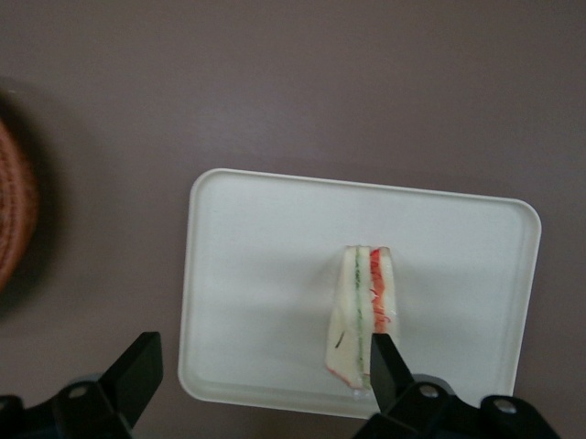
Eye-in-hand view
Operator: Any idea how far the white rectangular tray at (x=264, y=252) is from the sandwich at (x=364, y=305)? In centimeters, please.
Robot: approx. 12.3 centimeters
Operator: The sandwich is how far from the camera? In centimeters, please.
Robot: approx. 35.4 centimeters
